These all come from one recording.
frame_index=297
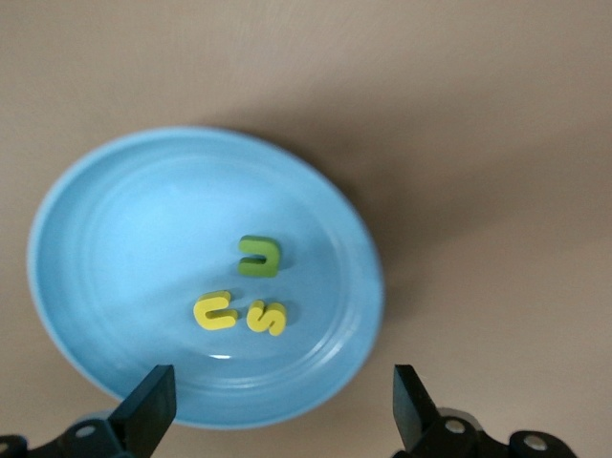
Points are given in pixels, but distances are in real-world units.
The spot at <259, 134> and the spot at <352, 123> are 0.050 m apart.
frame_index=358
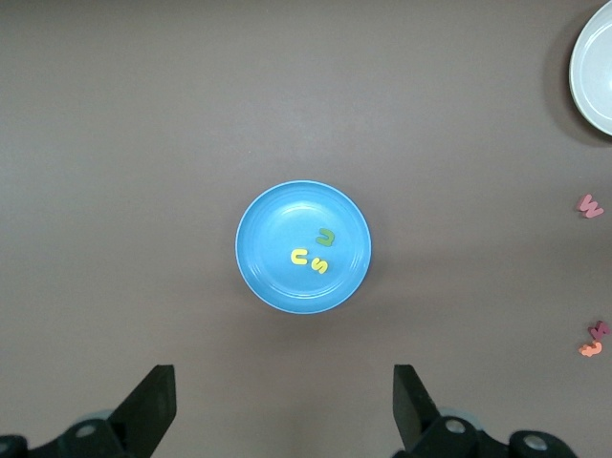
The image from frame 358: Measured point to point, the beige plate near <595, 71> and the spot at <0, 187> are 0.888 m apart.
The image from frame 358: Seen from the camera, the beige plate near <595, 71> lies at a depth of 0.512 m.
